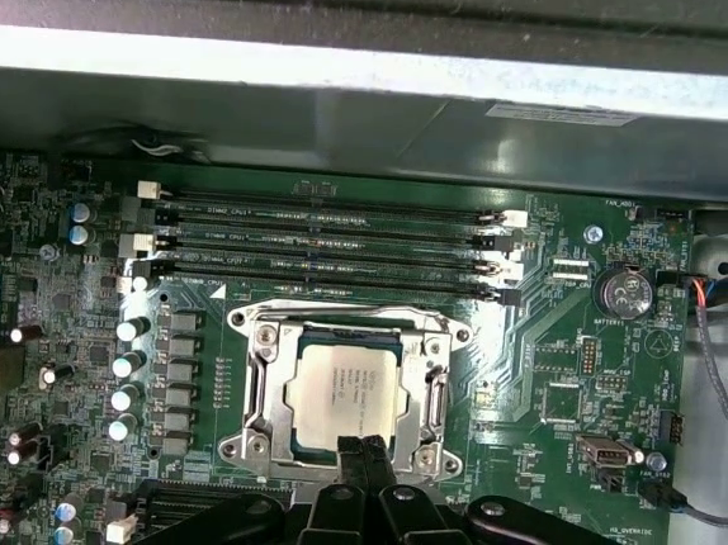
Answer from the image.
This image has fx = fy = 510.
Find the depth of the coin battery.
20.6 cm.
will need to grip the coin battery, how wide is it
2.3 cm.
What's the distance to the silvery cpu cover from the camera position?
20.6 cm.
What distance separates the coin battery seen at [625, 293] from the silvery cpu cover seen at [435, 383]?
8.7 cm.
